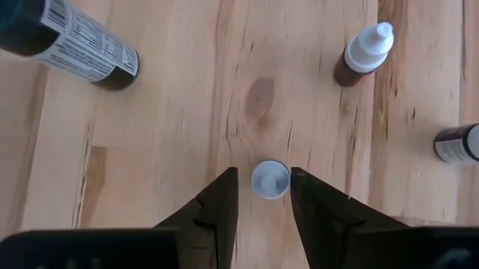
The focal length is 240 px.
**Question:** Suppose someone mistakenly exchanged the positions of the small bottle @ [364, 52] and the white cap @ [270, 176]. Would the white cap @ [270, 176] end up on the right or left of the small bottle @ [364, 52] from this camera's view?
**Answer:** Right

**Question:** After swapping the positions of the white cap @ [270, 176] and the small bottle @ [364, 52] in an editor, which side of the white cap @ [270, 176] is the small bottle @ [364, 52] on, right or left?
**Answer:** Left

